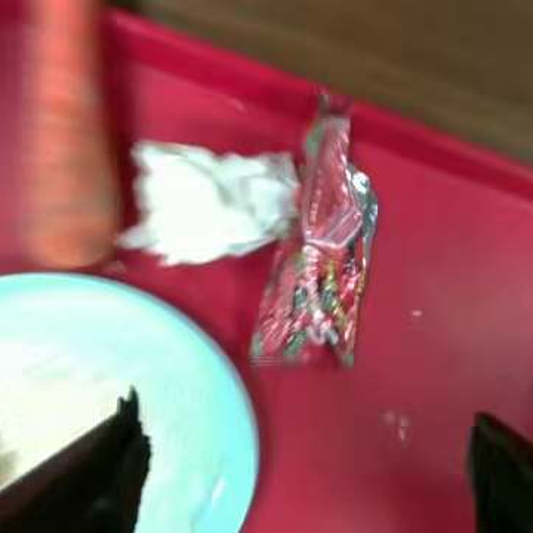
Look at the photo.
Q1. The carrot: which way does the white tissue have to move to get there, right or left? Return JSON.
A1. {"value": "left"}

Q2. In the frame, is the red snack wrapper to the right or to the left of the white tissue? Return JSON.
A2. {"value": "right"}

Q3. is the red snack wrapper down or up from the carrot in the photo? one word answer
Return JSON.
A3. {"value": "down"}

